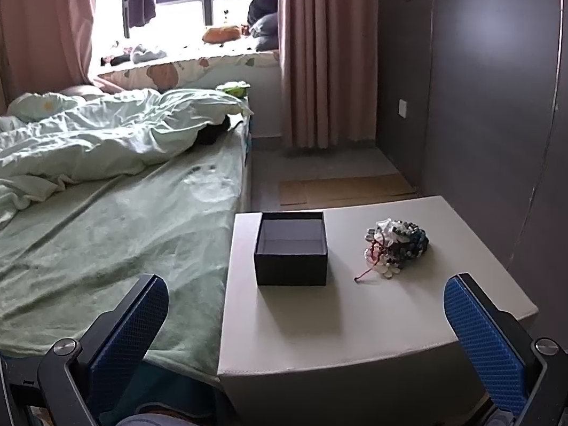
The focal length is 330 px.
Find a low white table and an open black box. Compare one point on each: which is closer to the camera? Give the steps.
Low white table: at (355, 322), depth ≈ 39.2 cm
Open black box: at (291, 248), depth ≈ 45.4 cm
Compare the depths: 39.2 < 45.4
Closer: low white table
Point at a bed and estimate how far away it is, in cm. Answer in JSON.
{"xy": [62, 236], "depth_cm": 54.5}
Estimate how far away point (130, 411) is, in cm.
29.4
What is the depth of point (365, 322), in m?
0.39
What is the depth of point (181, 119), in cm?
99.9
